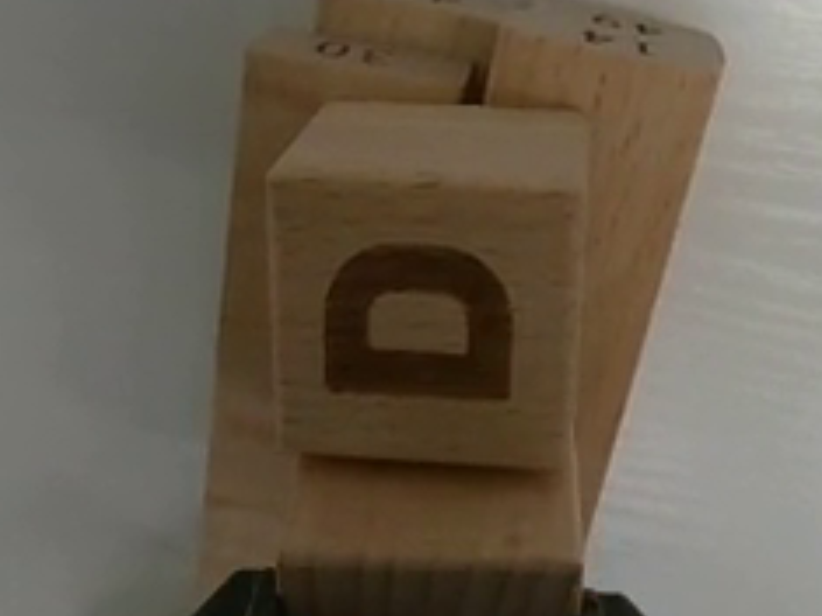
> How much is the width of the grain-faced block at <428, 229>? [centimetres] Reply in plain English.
Close to 2.9 cm.
